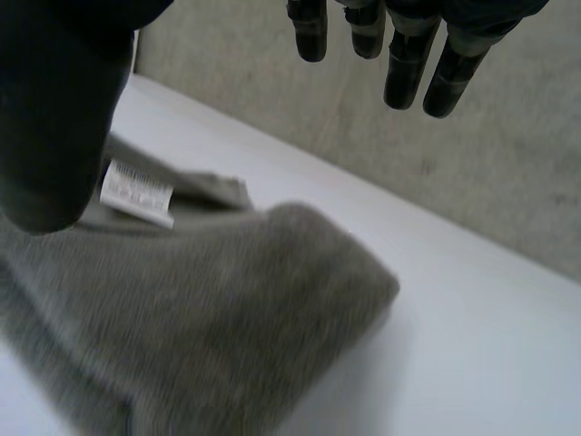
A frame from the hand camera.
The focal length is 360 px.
Estimate the true distance between pixel (516,79) and pixel (140,54). Give it in inches. No need to be exact. Spell it out.
=> Thirty-four inches.
how far away is pixel (300,167) from the camera in this shot
Give it in inches. No need to be exact. Spell it out.
=> Twenty-five inches.
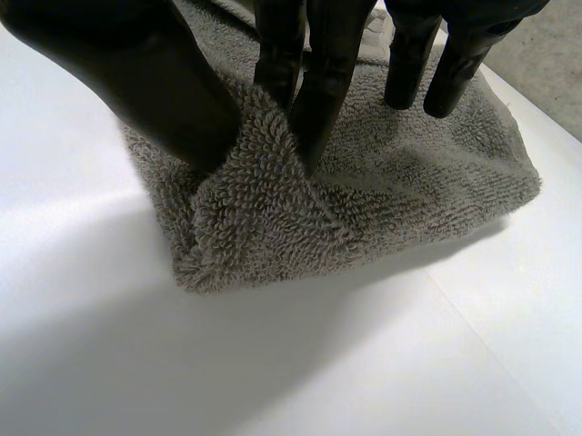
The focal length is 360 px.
Estimate the true distance between pixel (35,381) and pixel (542,45). Give it in inches. No need to be exact. Spell it out.
=> Twenty-nine inches.
how far away is pixel (538,68) from the camera in this shot
Give it in inches. No need to be exact. Spell it out.
=> Twenty-two inches.
